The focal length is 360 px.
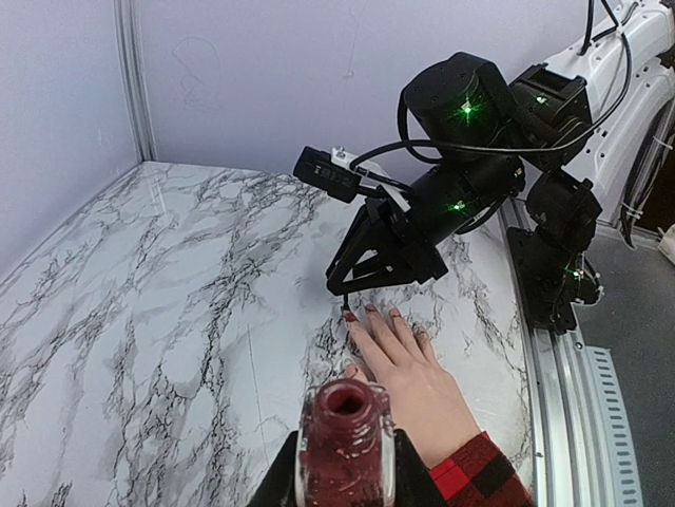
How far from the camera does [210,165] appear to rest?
0.700m

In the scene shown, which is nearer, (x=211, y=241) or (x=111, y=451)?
(x=111, y=451)

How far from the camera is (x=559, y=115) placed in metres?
0.233

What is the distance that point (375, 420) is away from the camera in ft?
0.214

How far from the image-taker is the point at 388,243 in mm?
295

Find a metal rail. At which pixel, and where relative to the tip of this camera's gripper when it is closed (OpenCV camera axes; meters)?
(559,412), offset (0.213, 0.097, 0.194)

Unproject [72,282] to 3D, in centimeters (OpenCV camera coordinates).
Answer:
(-36.5, 3.0, 38.2)

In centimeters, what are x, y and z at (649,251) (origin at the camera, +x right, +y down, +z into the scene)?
(58.9, -1.6, 51.3)

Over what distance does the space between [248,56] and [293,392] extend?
0.550 m

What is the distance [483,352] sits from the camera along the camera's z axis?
0.342 m

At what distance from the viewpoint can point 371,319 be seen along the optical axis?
1.143ft

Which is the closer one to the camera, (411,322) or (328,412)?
(328,412)

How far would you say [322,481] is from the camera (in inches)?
2.48

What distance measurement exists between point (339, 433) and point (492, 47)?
23.16 inches

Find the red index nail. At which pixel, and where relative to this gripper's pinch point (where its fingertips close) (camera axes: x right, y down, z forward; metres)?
(350, 317), offset (0.006, 0.002, 0.249)

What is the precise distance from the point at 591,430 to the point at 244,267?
0.431m

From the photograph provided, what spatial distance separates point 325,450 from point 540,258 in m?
0.426

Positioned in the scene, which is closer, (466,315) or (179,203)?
(466,315)

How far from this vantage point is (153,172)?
0.619m

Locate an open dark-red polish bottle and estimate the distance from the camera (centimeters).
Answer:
(343, 444), 6.4 centimeters
